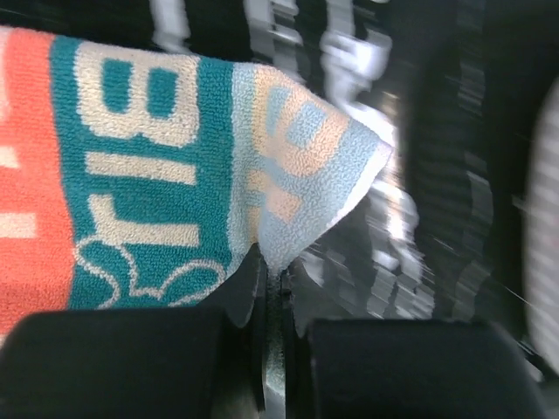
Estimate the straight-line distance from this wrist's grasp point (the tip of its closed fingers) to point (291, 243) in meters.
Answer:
0.028

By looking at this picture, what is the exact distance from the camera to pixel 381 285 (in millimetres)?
188

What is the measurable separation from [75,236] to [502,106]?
197 mm

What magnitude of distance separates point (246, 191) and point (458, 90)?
0.114 metres

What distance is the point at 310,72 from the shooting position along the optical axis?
148mm

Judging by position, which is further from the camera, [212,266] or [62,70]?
[212,266]

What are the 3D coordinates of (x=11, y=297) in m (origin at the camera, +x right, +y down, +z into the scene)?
(-0.110, 0.035, 0.137)

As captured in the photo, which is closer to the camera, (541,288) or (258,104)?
(258,104)

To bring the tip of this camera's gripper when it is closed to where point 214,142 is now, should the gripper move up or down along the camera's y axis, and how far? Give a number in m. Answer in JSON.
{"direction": "up", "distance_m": 0.046}

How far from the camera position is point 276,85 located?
0.122 m

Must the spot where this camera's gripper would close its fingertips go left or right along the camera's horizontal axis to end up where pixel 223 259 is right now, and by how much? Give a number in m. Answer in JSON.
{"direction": "left", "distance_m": 0.022}

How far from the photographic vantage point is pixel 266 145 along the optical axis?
4.97 inches

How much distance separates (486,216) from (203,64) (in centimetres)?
15.8

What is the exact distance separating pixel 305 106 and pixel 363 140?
0.024 metres

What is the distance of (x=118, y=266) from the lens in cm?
13.8

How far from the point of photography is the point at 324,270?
179 millimetres

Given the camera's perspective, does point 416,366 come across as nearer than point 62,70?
Yes

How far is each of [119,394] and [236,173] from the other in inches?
4.20

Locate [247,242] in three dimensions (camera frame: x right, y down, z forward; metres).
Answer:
(-0.013, 0.012, 0.139)

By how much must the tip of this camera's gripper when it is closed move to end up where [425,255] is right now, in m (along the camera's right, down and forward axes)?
(0.081, 0.004, 0.037)

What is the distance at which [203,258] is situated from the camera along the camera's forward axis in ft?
0.461

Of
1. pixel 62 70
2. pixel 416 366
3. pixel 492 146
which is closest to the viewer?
pixel 416 366

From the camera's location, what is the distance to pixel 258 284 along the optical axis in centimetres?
10.2

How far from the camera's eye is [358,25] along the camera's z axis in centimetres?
14.6

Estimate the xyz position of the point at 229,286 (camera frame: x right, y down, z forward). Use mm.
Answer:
(-15, 21, 96)

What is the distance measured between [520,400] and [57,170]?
0.143 m

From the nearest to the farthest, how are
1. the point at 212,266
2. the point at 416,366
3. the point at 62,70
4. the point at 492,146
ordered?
the point at 416,366
the point at 62,70
the point at 212,266
the point at 492,146
